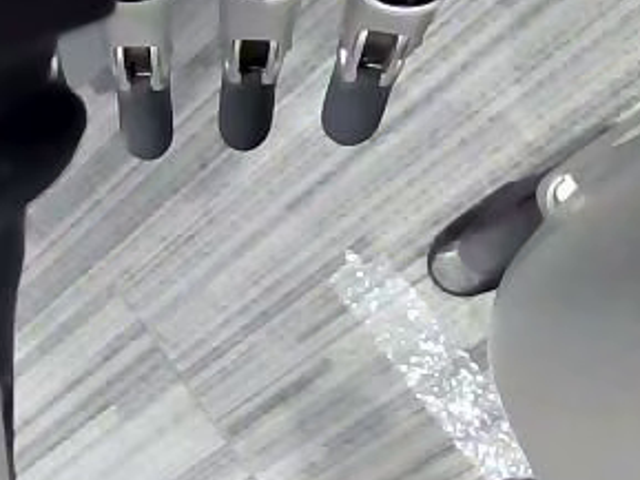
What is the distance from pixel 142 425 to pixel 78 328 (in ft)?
0.39

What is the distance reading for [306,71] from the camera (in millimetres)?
593

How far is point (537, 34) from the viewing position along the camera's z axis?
560 mm

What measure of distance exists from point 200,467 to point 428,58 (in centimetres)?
43.6

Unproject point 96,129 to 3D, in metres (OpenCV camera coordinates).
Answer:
(-0.221, -0.109, 0.638)

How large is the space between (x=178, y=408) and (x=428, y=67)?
15.42 inches

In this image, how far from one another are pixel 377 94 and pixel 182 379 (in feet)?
1.79

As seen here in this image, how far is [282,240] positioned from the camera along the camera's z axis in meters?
0.61

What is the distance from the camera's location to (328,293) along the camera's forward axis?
61.4 centimetres

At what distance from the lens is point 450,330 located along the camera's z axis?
0.60 meters

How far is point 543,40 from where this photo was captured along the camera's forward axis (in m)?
0.56

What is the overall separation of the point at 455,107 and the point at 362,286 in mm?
169

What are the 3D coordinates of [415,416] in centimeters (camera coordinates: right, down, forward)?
(8.0, 15.6, 61.2)

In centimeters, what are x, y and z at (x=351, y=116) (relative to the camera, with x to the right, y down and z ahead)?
(0.7, -3.0, 16.5)

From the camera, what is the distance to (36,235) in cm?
66.6

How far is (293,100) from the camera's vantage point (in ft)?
1.96

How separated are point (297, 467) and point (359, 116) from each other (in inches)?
20.99

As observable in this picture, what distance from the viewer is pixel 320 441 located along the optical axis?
631mm
